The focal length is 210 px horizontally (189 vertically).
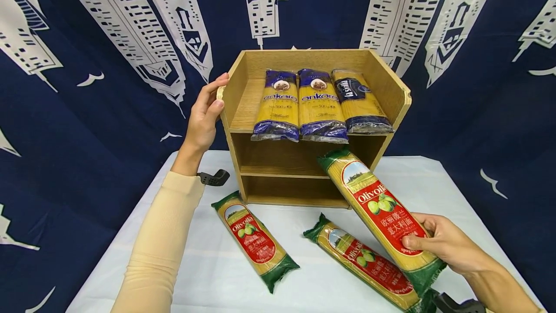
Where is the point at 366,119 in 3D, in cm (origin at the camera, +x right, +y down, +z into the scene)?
(16.5, -7.3, 36.2)

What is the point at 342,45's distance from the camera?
50.3 centimetres

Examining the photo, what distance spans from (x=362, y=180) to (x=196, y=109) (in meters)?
0.335

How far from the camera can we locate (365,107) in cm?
39.3

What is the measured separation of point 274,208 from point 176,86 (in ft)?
1.620

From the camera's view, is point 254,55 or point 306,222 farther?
point 306,222

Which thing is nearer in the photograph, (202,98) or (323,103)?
(202,98)

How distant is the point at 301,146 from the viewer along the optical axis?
594 mm

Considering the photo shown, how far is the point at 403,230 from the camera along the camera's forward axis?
0.360 m

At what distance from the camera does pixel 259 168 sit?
521 millimetres

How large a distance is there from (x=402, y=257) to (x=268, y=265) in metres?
0.278

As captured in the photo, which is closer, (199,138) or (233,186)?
(199,138)

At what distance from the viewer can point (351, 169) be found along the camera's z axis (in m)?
0.389

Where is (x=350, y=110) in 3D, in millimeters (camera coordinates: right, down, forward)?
(148, -98, 394)

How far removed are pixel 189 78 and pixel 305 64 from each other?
31.8 cm

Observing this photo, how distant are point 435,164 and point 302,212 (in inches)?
20.90

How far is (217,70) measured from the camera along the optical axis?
547 mm

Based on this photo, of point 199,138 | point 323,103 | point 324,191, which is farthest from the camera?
point 324,191

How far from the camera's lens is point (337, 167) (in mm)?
400

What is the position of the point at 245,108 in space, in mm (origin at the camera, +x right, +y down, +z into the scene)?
(-59, -120, 459)

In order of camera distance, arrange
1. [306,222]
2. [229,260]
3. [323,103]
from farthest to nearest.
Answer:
[306,222] > [229,260] > [323,103]

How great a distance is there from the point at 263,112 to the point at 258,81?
0.671 ft

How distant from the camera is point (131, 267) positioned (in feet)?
1.028
